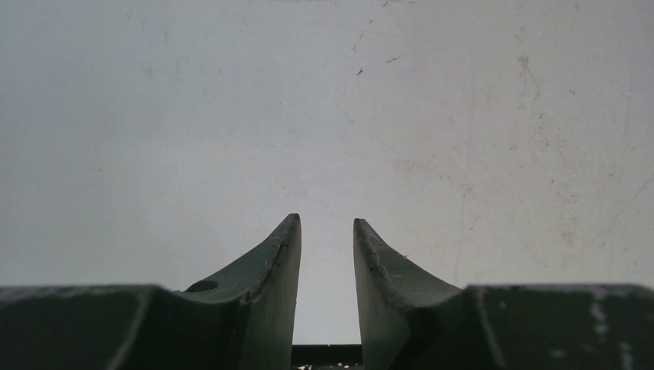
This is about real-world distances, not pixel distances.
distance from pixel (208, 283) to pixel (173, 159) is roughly 23 centimetres
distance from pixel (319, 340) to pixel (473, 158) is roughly 22 centimetres
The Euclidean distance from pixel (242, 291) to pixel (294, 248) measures 5 centimetres.
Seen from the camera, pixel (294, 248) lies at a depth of 12 centimetres.
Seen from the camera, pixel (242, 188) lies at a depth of 29 centimetres.
